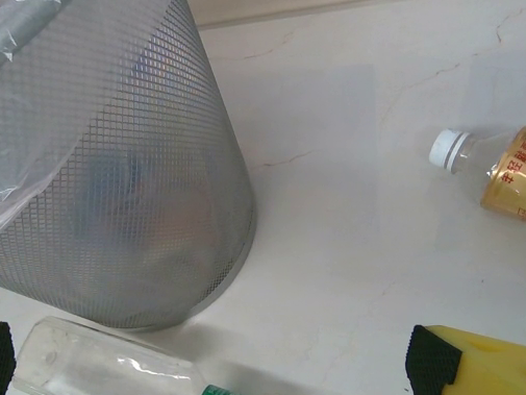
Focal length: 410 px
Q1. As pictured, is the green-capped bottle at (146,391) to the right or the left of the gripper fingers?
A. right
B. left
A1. B

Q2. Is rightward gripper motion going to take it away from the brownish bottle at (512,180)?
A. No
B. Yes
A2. A

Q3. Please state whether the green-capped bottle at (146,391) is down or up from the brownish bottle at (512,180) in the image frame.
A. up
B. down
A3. B

